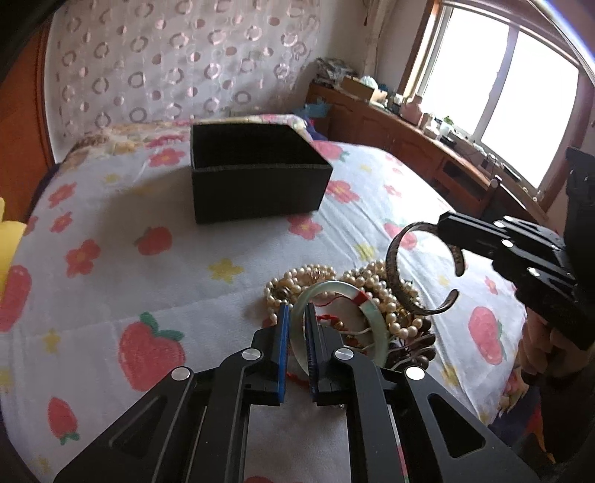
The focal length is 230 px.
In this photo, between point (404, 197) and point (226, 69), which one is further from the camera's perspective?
point (226, 69)

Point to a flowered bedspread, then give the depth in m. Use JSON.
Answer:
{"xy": [149, 268], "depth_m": 0.153}

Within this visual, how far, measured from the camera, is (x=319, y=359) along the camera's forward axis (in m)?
0.078

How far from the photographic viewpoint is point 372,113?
4.525 feet

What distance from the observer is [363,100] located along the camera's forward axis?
143.1cm

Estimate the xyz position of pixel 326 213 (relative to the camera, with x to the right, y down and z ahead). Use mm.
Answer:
(32, -44, 248)

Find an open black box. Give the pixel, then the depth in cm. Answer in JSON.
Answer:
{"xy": [257, 175], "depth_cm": 17.6}

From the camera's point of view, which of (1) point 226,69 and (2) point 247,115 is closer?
(1) point 226,69

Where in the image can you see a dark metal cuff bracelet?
[396, 275]

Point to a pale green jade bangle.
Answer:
(372, 320)

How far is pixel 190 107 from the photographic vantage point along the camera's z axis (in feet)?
4.912

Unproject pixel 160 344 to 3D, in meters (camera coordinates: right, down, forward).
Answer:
(-0.088, 0.059, 0.120)

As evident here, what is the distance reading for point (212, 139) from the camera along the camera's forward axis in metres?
0.238

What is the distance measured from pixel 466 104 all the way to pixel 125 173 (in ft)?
6.824

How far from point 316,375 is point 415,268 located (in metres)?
0.196

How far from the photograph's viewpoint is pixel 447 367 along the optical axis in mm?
149

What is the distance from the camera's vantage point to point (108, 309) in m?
0.121

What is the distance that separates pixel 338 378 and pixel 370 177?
0.339m

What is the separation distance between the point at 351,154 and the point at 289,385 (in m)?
0.397

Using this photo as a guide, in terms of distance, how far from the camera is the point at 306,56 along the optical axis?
1520mm

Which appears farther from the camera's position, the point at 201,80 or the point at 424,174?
the point at 201,80
